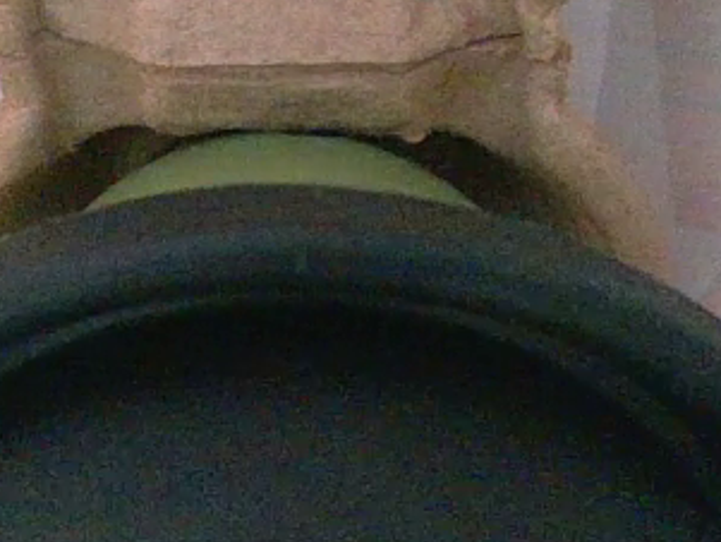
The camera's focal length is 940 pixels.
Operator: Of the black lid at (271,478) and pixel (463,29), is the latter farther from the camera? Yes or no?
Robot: yes
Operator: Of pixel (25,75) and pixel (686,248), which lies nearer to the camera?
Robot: pixel (25,75)
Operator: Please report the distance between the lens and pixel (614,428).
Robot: 6.4 centimetres
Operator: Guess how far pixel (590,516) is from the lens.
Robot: 5.7 centimetres
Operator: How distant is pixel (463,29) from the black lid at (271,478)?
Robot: 7.8 centimetres
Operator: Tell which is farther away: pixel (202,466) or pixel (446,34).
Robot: pixel (446,34)
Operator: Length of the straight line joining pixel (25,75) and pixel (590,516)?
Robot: 8.9 centimetres
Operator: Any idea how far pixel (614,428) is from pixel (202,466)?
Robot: 2.7 centimetres
